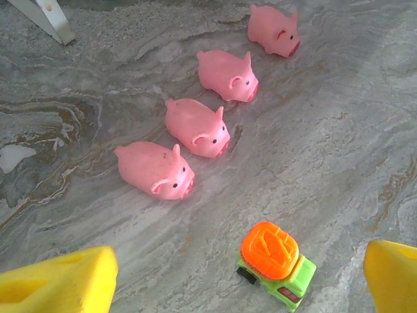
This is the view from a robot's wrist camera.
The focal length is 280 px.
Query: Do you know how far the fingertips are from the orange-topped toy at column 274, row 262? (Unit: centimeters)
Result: about 6.1 centimeters
